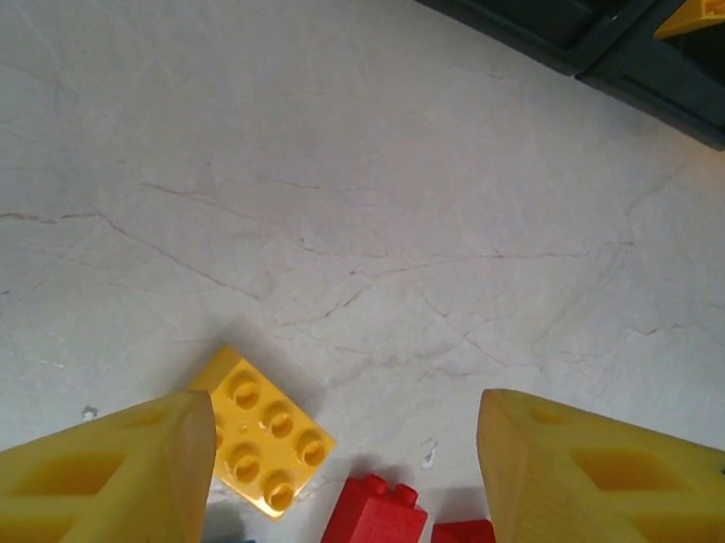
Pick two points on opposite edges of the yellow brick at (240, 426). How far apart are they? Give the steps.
Real size ≈ 5.0 cm
Endpoints: (192, 383), (305, 485)
Size in pixels = √((305 − 192)² + (485 − 383)²) = 152 px
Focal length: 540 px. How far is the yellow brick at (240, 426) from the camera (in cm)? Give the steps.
Depth = focal length × real size / size in pixels = 540 × 5.0 / 152 = 17.8 cm
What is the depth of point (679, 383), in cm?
31.2
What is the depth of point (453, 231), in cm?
22.9
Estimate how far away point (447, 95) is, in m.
0.226
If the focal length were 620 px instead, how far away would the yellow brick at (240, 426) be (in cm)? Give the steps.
Depth = focal length × real size / size in pixels = 620 × 5.0 / 152 = 20.4 cm
